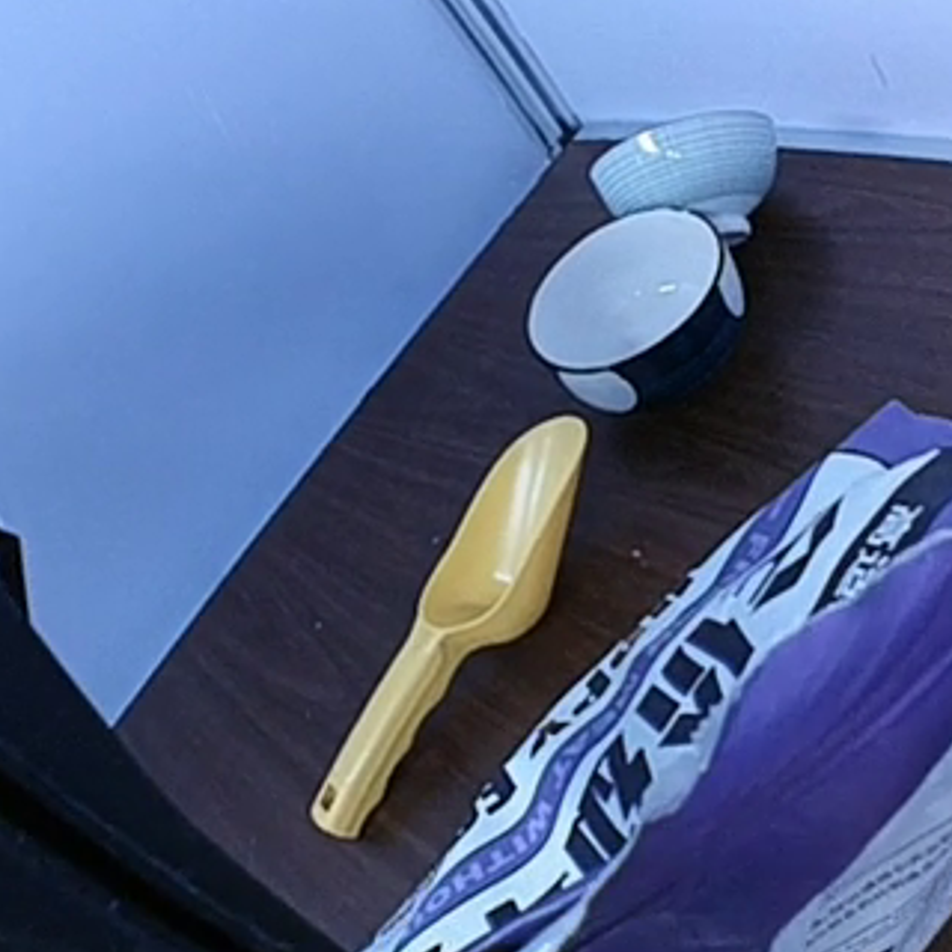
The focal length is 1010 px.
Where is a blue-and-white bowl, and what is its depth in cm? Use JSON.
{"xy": [635, 319], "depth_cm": 48.0}
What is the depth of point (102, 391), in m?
0.639
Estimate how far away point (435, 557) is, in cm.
55.8
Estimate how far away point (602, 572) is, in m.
0.484
